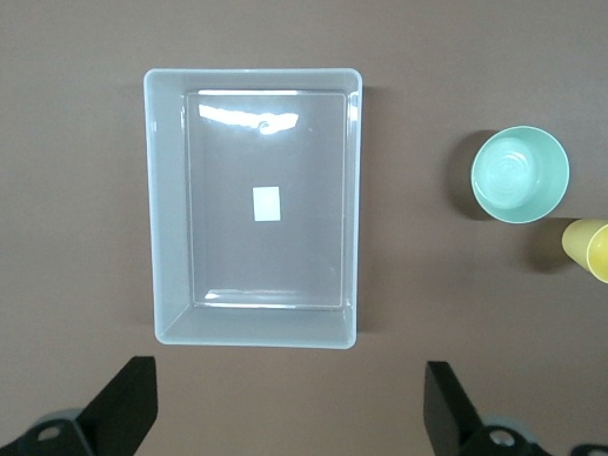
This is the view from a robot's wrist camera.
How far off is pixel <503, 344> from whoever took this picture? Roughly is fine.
~62 cm
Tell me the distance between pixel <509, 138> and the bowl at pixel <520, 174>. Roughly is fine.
~5 cm
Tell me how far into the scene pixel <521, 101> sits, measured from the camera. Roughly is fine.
~57 cm
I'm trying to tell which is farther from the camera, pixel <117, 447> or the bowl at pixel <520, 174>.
the bowl at pixel <520, 174>
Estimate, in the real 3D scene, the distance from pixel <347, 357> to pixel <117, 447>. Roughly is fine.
~54 cm
